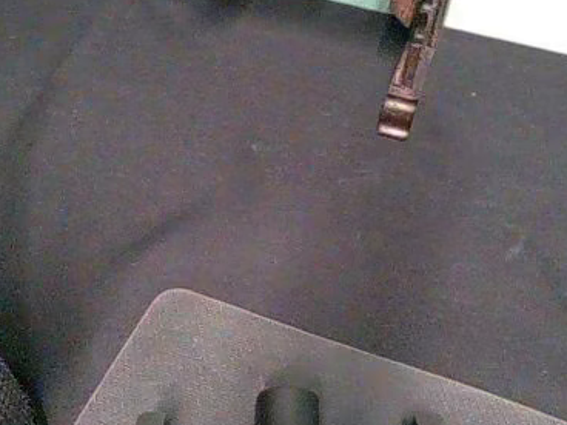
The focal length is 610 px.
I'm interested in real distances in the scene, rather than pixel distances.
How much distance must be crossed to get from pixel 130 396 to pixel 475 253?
13.7 cm

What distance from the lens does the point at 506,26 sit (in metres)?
0.329

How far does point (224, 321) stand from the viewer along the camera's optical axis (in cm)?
21.1

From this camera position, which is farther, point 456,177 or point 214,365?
point 456,177

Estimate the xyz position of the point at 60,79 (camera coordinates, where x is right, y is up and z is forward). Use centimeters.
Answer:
(-11.1, 6.6, 30.1)

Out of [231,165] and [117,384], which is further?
[231,165]

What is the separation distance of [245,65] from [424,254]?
0.141 metres

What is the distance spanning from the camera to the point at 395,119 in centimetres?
27.4

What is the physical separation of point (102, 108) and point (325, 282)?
14.2 centimetres

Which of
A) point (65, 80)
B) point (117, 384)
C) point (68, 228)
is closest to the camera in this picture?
point (117, 384)

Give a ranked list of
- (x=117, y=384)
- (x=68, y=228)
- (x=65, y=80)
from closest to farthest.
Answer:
(x=117, y=384) → (x=68, y=228) → (x=65, y=80)

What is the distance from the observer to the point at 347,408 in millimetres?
190

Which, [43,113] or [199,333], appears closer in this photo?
[199,333]

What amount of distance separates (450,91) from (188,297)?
170 millimetres

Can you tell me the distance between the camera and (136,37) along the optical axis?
32.6 cm

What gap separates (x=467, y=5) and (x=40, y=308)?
0.857ft

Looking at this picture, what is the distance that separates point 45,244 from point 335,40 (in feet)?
0.611

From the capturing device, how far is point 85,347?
0.663 feet

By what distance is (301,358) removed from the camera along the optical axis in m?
0.202

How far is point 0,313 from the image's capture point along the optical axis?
0.689ft

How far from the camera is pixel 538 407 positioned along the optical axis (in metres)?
0.193

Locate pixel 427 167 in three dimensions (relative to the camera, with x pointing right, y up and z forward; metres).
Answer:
(0.062, 0.019, 0.266)

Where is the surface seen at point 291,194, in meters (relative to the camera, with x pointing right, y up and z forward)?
(0.003, 0.007, 0.253)
